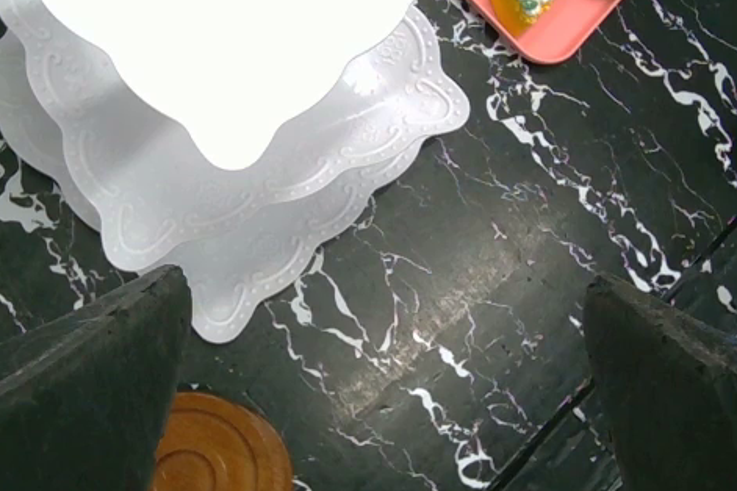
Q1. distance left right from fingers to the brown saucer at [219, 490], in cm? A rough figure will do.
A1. Left 10 cm

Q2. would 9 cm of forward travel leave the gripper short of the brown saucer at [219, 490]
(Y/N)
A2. N

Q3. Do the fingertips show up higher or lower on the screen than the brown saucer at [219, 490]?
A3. Higher

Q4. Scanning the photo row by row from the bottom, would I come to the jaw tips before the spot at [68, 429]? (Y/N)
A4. N

